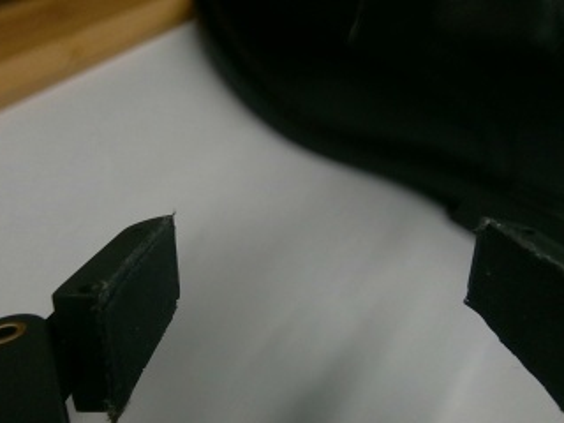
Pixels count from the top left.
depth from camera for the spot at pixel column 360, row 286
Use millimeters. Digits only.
170
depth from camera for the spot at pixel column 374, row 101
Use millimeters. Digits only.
198
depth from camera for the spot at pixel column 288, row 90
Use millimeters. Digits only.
214
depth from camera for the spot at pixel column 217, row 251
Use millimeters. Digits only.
172
